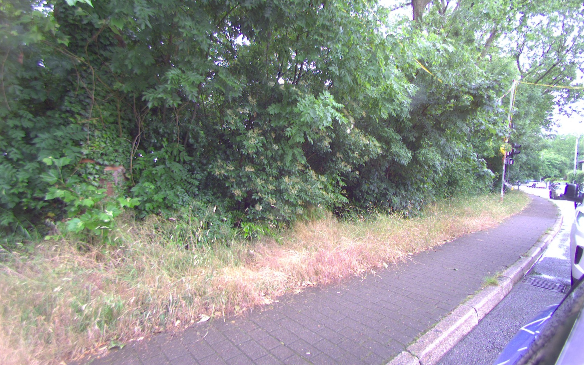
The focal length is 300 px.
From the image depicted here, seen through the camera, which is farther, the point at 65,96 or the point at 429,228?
the point at 429,228

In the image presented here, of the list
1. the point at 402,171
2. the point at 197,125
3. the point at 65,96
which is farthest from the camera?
the point at 402,171

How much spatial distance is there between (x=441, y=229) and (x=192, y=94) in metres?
5.89

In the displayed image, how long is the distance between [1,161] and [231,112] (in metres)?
2.66

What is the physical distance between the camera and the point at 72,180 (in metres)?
3.67

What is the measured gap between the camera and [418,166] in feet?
28.2

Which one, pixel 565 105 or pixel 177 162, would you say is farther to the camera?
pixel 565 105

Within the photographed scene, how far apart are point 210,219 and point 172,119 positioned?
1.61 meters

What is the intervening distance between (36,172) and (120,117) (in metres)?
1.20

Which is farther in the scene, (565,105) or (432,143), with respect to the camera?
(565,105)

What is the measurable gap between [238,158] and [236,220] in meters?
1.04

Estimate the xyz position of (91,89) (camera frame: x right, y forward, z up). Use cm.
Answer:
(-251, 386, 110)

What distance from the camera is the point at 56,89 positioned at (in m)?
3.81

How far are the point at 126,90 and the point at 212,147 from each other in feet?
4.58

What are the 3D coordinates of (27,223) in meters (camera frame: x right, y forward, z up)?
(-3.15, 3.66, -0.52)

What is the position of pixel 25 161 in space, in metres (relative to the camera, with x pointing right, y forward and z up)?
(-2.92, 3.36, 0.18)

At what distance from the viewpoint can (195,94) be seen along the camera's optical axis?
3.74 metres

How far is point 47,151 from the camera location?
342 centimetres

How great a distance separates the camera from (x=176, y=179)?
4412 millimetres

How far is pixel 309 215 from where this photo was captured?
6.25m

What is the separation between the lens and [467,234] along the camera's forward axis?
749cm

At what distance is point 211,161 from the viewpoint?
4628 mm

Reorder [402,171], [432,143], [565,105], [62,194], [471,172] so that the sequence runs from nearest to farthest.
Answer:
[62,194] → [432,143] → [402,171] → [471,172] → [565,105]
